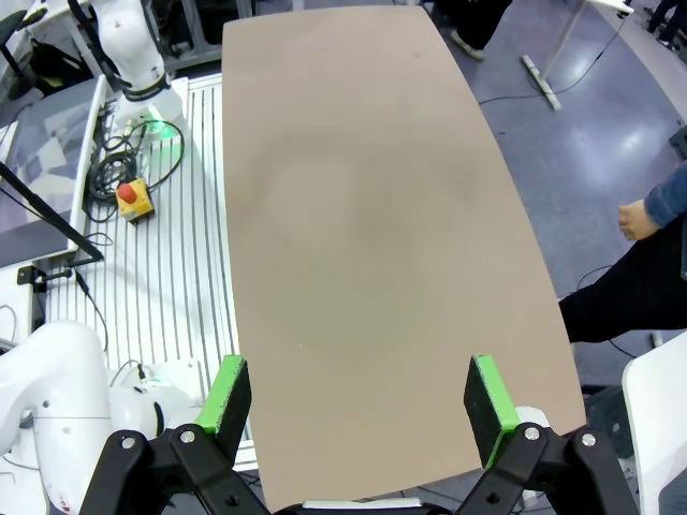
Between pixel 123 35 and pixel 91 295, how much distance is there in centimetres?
59.2

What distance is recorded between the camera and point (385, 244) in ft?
2.327

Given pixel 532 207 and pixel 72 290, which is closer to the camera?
pixel 72 290

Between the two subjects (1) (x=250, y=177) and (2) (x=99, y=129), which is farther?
(2) (x=99, y=129)

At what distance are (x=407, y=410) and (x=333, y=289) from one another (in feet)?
0.798

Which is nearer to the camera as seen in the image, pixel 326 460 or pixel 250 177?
pixel 326 460

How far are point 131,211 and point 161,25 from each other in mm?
1602

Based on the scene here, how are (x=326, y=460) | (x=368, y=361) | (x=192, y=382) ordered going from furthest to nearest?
(x=192, y=382) → (x=368, y=361) → (x=326, y=460)

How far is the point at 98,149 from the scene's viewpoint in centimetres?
91.2

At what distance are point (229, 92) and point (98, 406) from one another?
737 mm

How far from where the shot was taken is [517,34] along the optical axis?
2327 mm

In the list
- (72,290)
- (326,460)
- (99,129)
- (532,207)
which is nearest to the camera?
(326,460)

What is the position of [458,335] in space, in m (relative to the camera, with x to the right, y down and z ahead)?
(0.198, 0.120, 0.655)

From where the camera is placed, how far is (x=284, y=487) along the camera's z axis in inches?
21.87

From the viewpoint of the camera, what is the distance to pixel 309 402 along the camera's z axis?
23.93 inches

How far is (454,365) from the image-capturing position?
2.088ft

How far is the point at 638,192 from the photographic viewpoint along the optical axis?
187.0 centimetres

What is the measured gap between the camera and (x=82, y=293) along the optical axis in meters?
0.788

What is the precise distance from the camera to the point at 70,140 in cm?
86.6

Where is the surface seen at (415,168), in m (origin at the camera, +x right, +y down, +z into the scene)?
(0.143, -0.199, 0.770)

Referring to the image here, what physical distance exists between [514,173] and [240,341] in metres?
1.731

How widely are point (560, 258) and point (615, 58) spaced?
7.180ft

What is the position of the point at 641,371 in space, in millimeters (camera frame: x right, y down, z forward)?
(637, 226, 643)
